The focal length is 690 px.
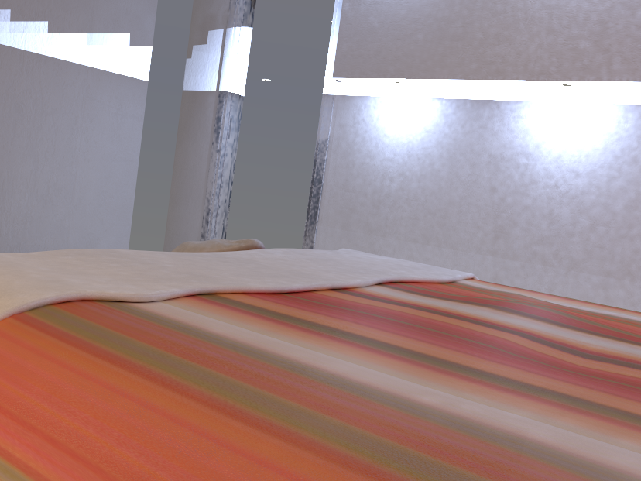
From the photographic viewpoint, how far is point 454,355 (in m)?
1.09

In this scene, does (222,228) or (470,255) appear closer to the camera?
(470,255)

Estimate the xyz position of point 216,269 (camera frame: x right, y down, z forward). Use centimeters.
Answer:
(-24, 7, 159)

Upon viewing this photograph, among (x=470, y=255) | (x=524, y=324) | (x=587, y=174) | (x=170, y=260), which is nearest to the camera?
(x=524, y=324)

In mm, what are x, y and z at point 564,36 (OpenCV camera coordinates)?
(1152, -965, 3261)

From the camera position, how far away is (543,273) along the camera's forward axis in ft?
11.6

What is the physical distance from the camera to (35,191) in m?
4.30

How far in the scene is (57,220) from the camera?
446 cm

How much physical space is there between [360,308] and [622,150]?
2414mm

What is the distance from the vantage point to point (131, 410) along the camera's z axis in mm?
783

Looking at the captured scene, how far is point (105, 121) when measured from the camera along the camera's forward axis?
4.63 meters

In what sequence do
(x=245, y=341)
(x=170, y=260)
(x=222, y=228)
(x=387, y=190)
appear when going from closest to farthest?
(x=245, y=341) < (x=170, y=260) < (x=387, y=190) < (x=222, y=228)

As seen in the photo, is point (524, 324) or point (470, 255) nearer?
point (524, 324)

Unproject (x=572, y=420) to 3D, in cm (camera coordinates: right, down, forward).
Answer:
(30, 21, 83)

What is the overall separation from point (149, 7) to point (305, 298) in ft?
12.9

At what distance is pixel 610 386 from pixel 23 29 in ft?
13.2

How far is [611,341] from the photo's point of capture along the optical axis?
1.46 meters

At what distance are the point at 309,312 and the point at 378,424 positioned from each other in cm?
57

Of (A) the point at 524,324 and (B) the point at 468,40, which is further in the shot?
(B) the point at 468,40

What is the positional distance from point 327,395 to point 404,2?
3349mm

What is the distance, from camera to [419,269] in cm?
219

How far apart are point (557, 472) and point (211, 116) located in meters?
4.55

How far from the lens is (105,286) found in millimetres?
1200
